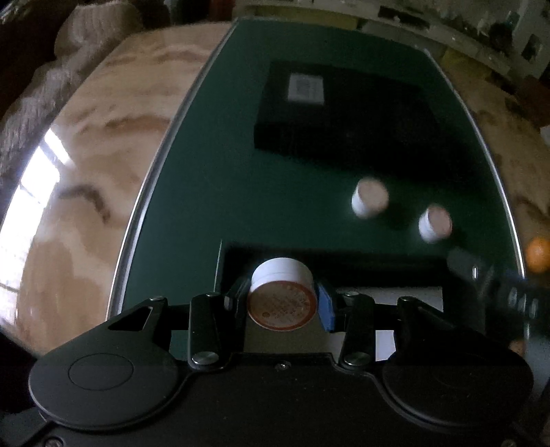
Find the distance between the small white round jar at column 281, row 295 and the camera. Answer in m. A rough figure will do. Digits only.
0.12
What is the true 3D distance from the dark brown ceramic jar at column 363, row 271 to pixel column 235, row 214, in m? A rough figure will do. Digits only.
no dark brown ceramic jar visible
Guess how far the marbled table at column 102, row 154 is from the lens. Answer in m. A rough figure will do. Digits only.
0.33
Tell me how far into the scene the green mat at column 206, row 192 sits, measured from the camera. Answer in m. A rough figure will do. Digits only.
0.29
